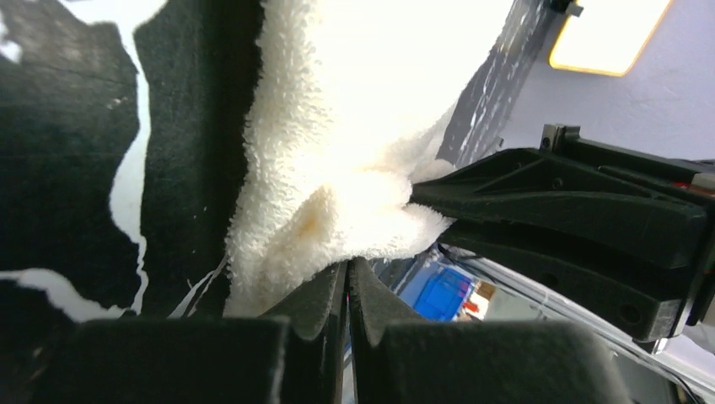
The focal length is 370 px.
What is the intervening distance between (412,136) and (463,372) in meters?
0.12

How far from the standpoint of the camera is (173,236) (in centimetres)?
8.3

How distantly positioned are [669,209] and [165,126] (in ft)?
0.52

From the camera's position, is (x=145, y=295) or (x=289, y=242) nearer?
(x=145, y=295)

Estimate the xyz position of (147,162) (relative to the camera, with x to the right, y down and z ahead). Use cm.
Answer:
(-3.8, -0.8, 6.8)

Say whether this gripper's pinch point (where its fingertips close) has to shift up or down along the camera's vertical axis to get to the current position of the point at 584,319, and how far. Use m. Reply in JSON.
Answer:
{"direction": "down", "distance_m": 0.240}

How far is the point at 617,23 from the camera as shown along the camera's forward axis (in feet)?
1.75

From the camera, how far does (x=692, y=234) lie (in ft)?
0.41

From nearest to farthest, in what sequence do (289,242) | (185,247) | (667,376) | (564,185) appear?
(185,247) < (289,242) < (564,185) < (667,376)

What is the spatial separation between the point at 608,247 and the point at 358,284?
12.6 cm

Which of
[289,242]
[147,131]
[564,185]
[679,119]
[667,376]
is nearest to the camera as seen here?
[147,131]

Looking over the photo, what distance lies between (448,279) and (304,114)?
2.761 ft

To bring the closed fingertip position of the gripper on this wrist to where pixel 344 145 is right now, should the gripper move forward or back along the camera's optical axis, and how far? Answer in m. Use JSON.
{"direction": "back", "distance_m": 0.042}

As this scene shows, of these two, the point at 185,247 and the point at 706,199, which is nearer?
the point at 185,247

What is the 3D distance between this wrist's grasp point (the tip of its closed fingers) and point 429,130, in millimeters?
63

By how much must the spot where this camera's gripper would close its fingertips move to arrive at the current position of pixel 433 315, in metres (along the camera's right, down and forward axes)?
(0.191, 0.232, 0.681)

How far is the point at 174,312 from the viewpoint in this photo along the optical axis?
95 mm

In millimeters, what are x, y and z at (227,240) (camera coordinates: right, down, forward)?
(-34, 10, 101)

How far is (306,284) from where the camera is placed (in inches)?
3.94

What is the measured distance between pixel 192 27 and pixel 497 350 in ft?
0.22

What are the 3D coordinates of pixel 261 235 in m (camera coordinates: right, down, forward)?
(-0.024, 0.008, 0.100)

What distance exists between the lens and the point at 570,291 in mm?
162

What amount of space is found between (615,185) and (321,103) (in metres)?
0.13

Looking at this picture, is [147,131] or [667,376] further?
[667,376]

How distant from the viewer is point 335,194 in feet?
0.37

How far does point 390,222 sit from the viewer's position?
13.8 centimetres

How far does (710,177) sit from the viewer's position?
0.13 meters
